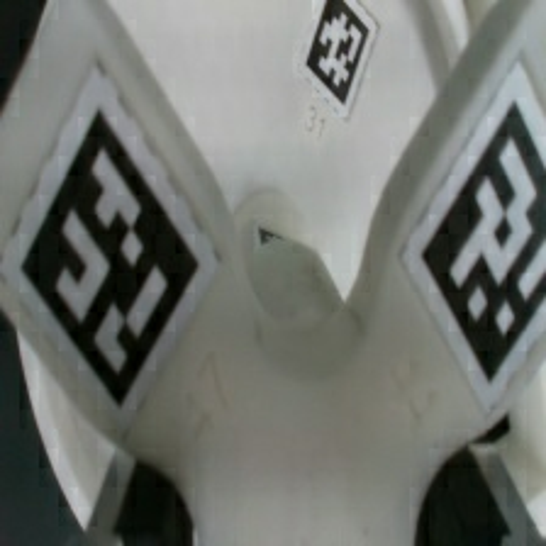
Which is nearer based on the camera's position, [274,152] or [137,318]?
[137,318]

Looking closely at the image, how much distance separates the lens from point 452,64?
0.16 meters

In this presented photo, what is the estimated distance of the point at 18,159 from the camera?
0.05 m

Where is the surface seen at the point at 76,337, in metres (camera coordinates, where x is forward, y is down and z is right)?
(0.060, 0.006, -0.031)

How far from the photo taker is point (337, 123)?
0.554ft

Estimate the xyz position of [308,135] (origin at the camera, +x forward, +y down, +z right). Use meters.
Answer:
(0.168, -0.033, 0.014)

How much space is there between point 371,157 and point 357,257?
0.03m

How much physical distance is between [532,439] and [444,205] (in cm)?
16.9

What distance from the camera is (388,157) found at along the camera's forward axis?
0.571 ft

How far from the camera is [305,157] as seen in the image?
16.9 cm

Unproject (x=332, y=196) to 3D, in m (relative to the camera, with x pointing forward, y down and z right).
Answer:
(0.173, -0.018, 0.025)

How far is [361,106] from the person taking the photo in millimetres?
169

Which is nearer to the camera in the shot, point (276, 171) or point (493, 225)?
point (493, 225)

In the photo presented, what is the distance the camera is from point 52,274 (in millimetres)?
58

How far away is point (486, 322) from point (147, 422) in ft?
0.19

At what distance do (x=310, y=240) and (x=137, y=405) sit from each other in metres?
0.12

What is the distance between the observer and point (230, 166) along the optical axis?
0.540 feet

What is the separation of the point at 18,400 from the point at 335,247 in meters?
0.15

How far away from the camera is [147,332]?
0.201 ft

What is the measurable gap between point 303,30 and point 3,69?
120 millimetres

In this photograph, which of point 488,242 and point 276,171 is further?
point 276,171
